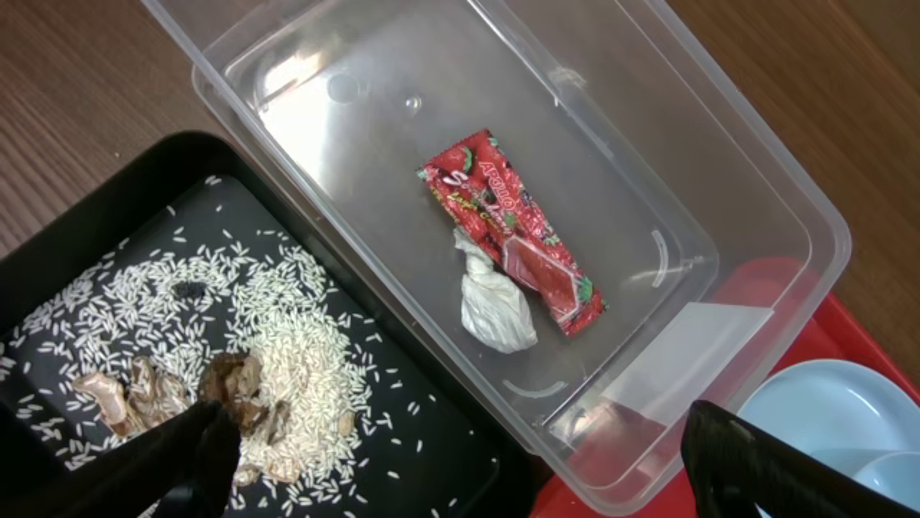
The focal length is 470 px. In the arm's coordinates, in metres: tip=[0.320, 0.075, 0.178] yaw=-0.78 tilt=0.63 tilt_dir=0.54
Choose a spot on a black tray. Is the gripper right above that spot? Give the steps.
Black tray: at (467, 468)
Spot straight below the gripper: (403, 363)
Offset right in the image ~ 0.040 m
Offset up in the image ~ -0.062 m
Image right, in the arm's axes = (cos(yaw), sin(yaw)) = (cos(-0.78), sin(-0.78)) = (0.711, -0.703)
Image up, in the arm's axes = (-sin(yaw), cos(yaw)) = (0.703, 0.711)
Move = offset right * image right + offset up * image up = 0.040 * (0.711, -0.703) + (-0.062) * (0.703, 0.711) = (-0.015, -0.072) m
New position = tip + move = (0.320, 0.075) + (-0.015, -0.072) = (0.305, 0.003) m
Distance to move = sqrt((-0.015)**2 + (-0.072)**2) = 0.074 m
Lined up (within 0.02 m)? 0.074 >= 0.02, so no
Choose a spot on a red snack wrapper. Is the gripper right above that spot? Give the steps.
Red snack wrapper: at (470, 177)
Spot straight below the gripper: (403, 363)
Offset right in the image ~ 0.036 m
Offset up in the image ~ 0.110 m
Image right, in the arm's axes = (cos(yaw), sin(yaw)) = (cos(-0.78), sin(-0.78)) = (0.711, -0.703)
Image up, in the arm's axes = (-sin(yaw), cos(yaw)) = (0.703, 0.711)
Move = offset right * image right + offset up * image up = 0.036 * (0.711, -0.703) + 0.110 * (0.703, 0.711) = (0.103, 0.053) m
New position = tip + move = (0.320, 0.075) + (0.103, 0.053) = (0.423, 0.128) m
Distance to move = sqrt(0.103**2 + 0.053**2) = 0.116 m
Lined up (within 0.02 m)? 0.116 >= 0.02, so no
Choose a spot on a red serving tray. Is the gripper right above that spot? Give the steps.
Red serving tray: at (835, 337)
Spot straight below the gripper: (403, 363)
Offset right in the image ~ 0.304 m
Offset up in the image ~ 0.017 m
Image right, in the arm's axes = (cos(yaw), sin(yaw)) = (cos(-0.78), sin(-0.78)) = (0.711, -0.703)
Image up, in the arm's axes = (-sin(yaw), cos(yaw)) = (0.703, 0.711)
Move = offset right * image right + offset up * image up = 0.304 * (0.711, -0.703) + 0.017 * (0.703, 0.711) = (0.228, -0.202) m
New position = tip + move = (0.320, 0.075) + (0.228, -0.202) = (0.548, -0.127) m
Distance to move = sqrt(0.228**2 + (-0.202)**2) = 0.305 m
Lined up (within 0.02 m)? 0.305 >= 0.02, so no
